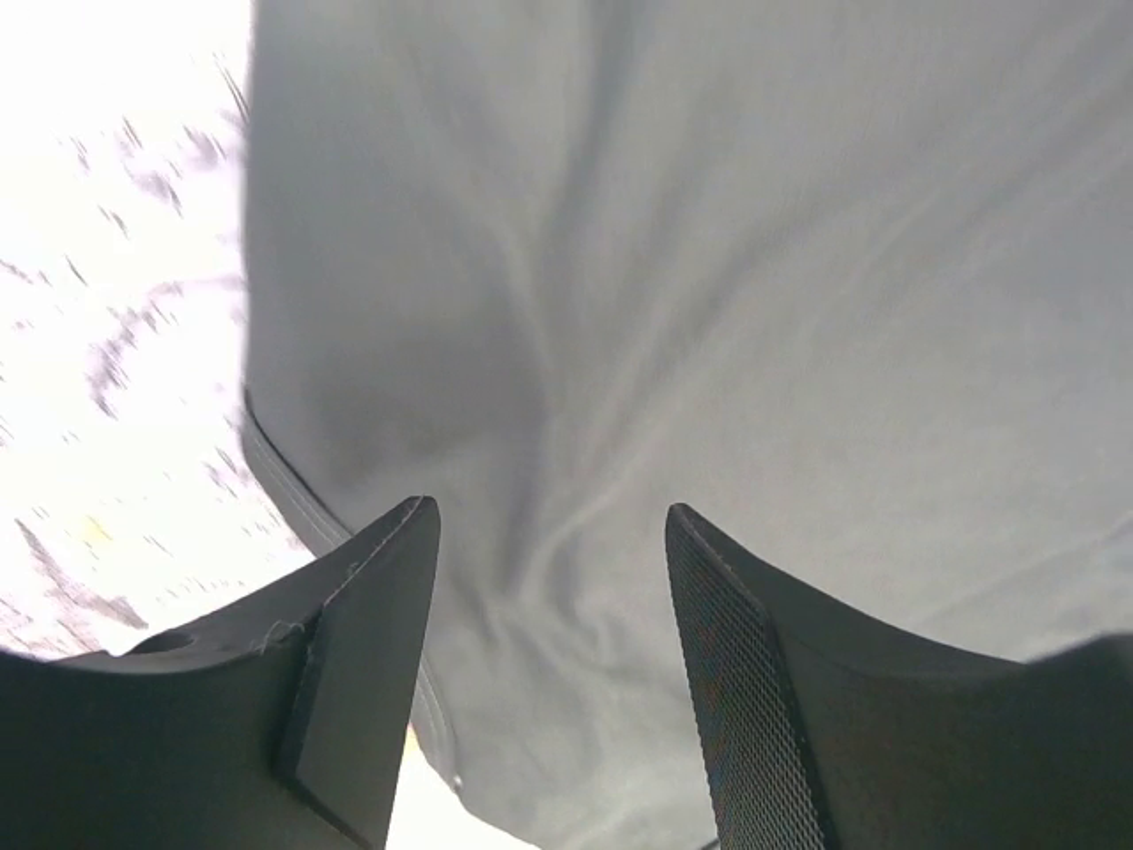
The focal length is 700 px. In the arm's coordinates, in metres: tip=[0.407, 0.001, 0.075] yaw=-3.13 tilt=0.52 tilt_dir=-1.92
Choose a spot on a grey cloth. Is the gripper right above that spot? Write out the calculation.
Grey cloth: pixel (781, 266)
Going straight down, the gripper lands at: (507, 413)
Error right in the image ≈ 0.081 m
Error up in the image ≈ 0.041 m
Image right, in the arm's axes = (cos(yaw), sin(yaw)) = (cos(-3.13), sin(-3.13)) = (-1.000, -0.012)
Image up, in the arm's axes = (-sin(yaw), cos(yaw)) = (0.012, -1.000)
Move = error right · image right + error up · image up = 0.081 · (-1.000, -0.012) + 0.041 · (0.012, -1.000) = (-0.081, -0.042) m
Goal = tip + move = (0.407, 0.001) + (-0.081, -0.042) = (0.326, -0.041) m
Distance to move = √((-0.081)² + (-0.042)²) = 0.091 m
Lined up (within 0.02 m)? 0.091 ≥ 0.02, so no
